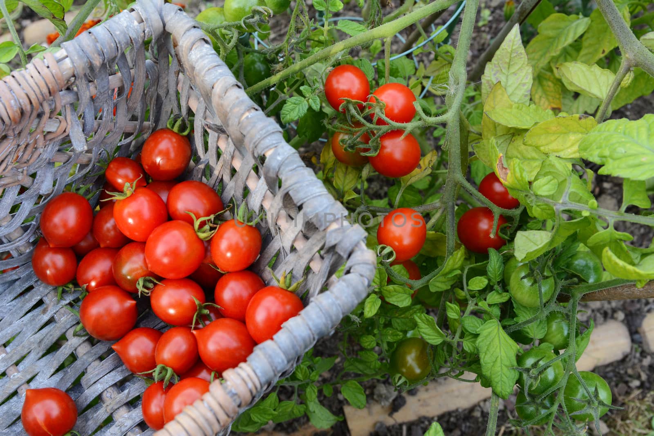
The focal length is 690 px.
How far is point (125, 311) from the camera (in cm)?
42.0
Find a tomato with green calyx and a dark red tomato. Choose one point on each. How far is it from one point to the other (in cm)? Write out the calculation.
Tomato with green calyx: pixel (583, 397), depth ~ 40.1 cm
Dark red tomato: pixel (224, 344), depth ~ 38.6 cm
Offset across the image ~ 20.8 cm
Depth offset = 40.1 - 38.6 = 1.5 cm
Distance = sqrt(offset across the image**2 + depth offset**2) = sqrt(20.8**2 + 1.5**2) = 20.9 cm
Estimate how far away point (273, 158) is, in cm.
35.8
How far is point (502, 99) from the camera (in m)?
0.42
